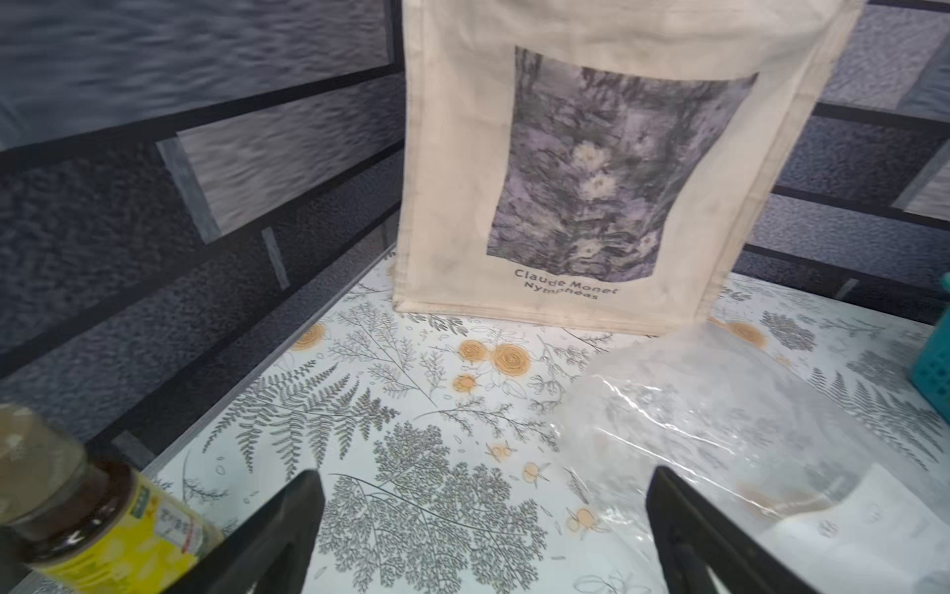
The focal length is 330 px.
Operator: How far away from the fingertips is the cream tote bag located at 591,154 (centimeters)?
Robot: The gap is 20.6 cm.
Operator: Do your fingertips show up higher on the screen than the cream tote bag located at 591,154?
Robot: No.
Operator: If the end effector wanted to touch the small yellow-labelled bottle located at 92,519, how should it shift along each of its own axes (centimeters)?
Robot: Move 15.6 cm to the left, 4.8 cm down and 1.9 cm forward.
